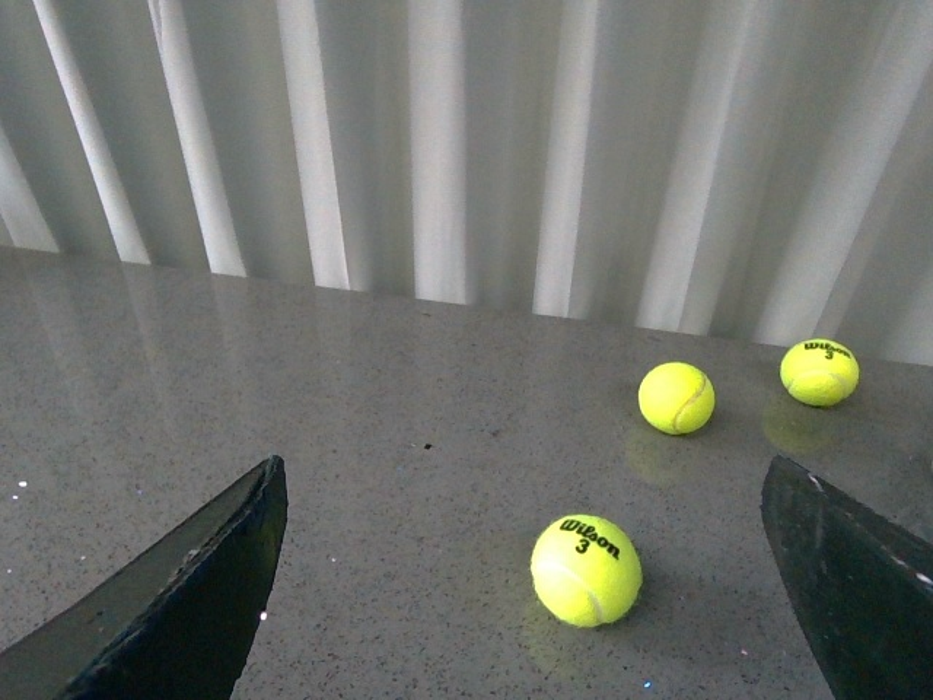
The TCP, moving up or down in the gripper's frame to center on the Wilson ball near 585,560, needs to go 0.214 metres down.
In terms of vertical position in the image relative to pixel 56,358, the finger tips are further down.
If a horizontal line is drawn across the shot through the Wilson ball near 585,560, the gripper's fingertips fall above it.
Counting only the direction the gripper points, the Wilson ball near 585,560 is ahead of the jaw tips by 0.167 metres.
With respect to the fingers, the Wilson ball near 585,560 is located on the right.
